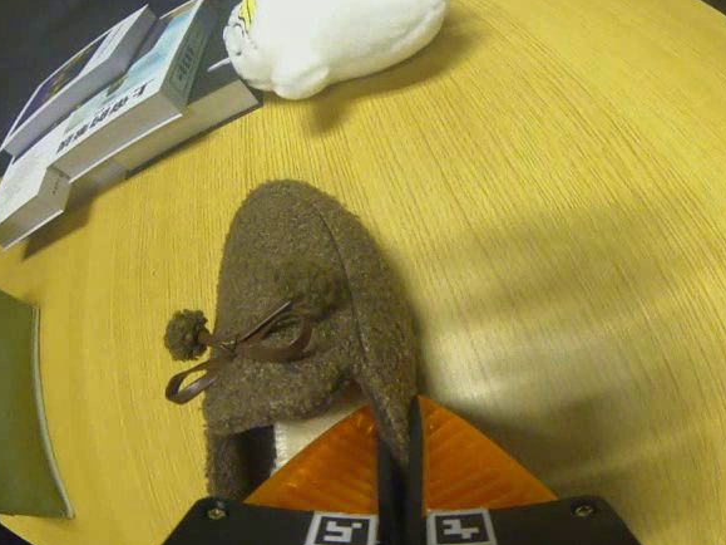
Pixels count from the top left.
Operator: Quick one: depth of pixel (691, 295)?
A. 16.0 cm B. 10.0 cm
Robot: A.
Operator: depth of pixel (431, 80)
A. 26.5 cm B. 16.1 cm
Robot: A.
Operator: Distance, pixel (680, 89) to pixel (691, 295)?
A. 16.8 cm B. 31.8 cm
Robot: A.
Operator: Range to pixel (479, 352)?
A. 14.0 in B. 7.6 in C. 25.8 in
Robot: B.
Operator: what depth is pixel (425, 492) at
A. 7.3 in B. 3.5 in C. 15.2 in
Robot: B.
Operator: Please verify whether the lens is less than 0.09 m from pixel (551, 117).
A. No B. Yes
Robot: A.
